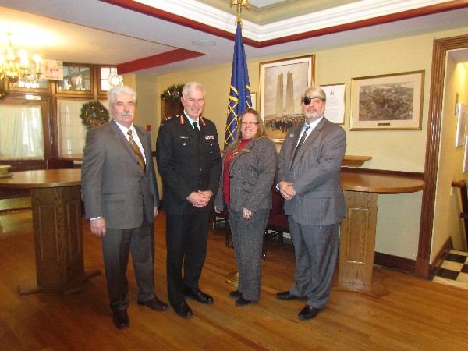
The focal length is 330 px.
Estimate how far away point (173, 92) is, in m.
5.293
